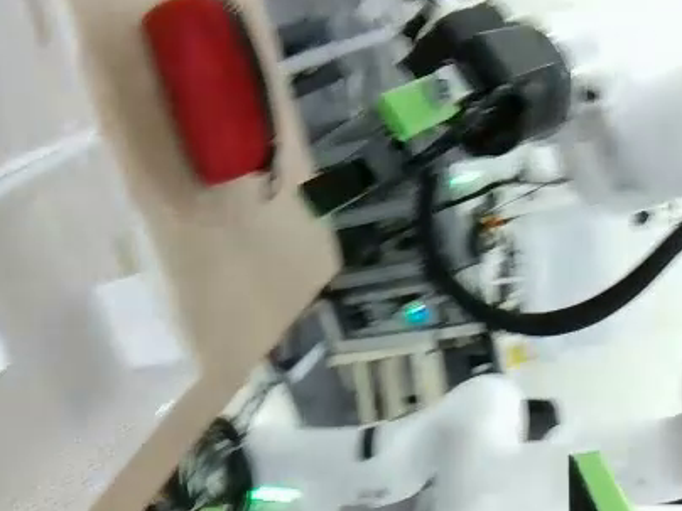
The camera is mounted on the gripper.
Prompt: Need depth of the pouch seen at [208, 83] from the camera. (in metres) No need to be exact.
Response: approx. 0.6 meters

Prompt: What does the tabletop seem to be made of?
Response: It looks like light wood or a wood-like laminate.

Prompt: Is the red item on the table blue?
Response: No, it is red.

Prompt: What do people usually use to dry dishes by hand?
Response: A dish towel

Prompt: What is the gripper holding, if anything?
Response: Nothing that can be seen

